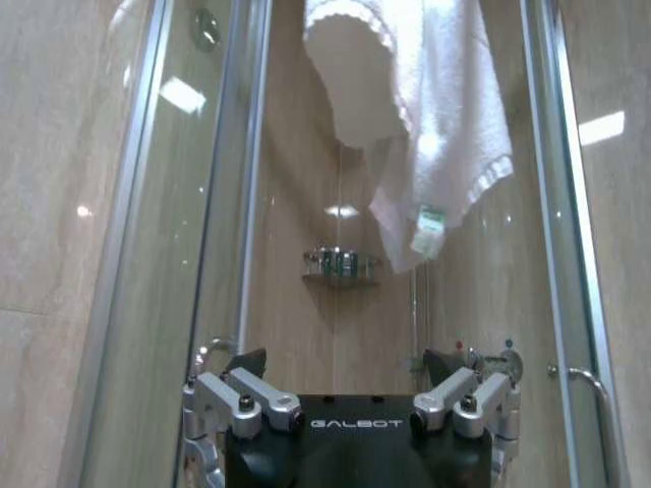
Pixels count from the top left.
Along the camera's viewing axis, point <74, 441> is 650 mm out.
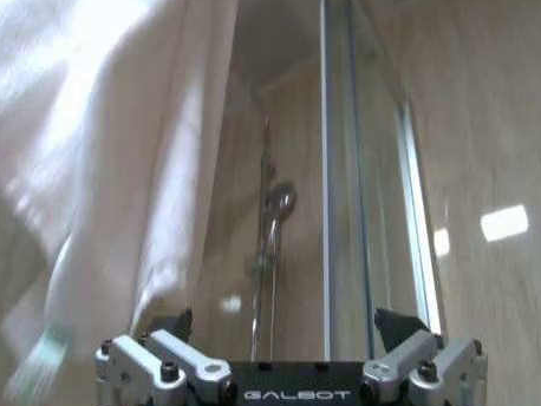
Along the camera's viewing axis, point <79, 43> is 362 mm out.
